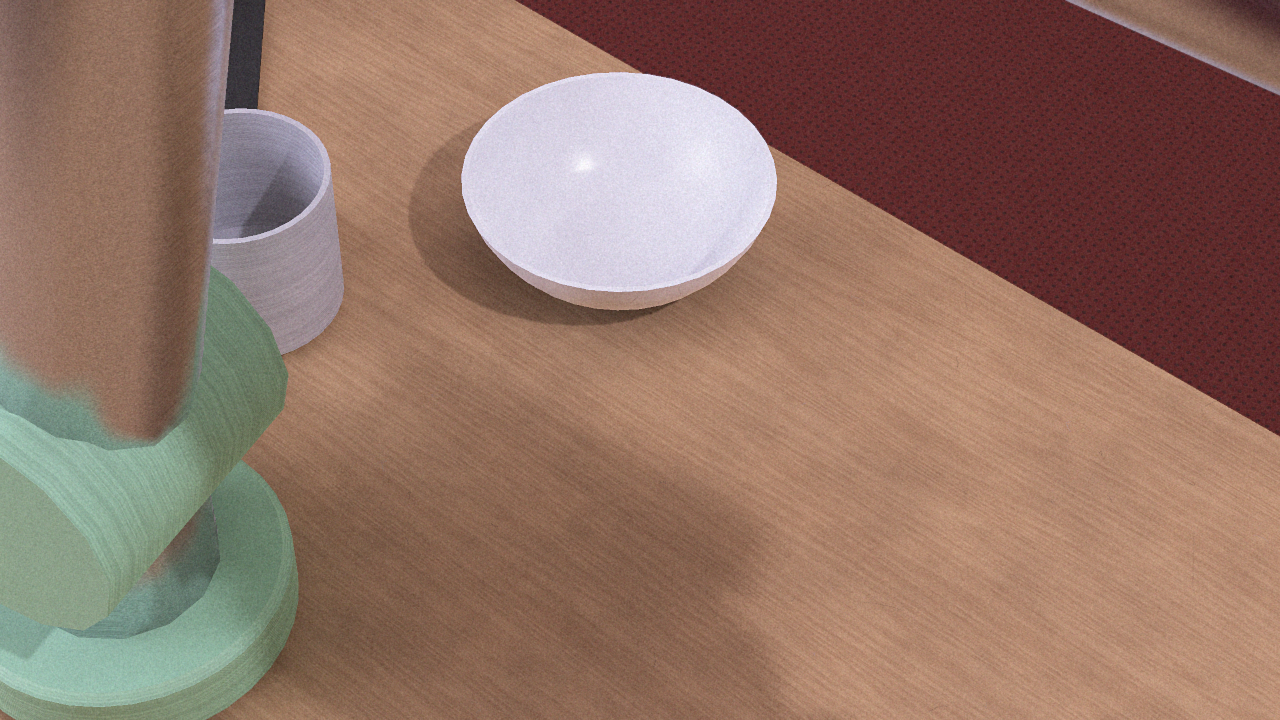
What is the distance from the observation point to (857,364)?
1132mm

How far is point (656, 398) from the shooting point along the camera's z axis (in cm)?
111.6

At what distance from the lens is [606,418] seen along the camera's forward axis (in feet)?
3.63

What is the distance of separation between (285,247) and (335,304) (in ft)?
0.22

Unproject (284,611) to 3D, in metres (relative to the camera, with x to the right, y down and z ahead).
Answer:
(-0.149, 0.105, 1.005)

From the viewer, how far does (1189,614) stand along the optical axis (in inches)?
40.85

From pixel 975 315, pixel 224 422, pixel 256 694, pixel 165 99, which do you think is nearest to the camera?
pixel 165 99

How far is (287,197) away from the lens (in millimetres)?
1160

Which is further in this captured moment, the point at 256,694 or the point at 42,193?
the point at 256,694

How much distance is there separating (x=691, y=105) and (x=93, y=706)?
42.6 cm

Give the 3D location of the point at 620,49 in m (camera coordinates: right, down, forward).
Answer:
(-0.020, -0.313, 2.419)

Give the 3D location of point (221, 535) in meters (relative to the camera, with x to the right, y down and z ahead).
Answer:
(-0.177, 0.074, 1.015)

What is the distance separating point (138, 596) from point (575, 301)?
25.9 cm

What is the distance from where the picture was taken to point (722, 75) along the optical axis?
239.5 centimetres

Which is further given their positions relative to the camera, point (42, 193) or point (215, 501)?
point (215, 501)

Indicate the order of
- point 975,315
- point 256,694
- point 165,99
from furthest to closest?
point 975,315
point 256,694
point 165,99

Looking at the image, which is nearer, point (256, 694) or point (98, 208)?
point (98, 208)

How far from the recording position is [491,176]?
3.832 feet

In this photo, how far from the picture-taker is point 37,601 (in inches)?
36.64

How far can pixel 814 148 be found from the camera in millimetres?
2326

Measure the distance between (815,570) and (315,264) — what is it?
0.883 feet

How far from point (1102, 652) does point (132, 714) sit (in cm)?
40.6

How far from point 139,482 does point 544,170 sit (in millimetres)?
359
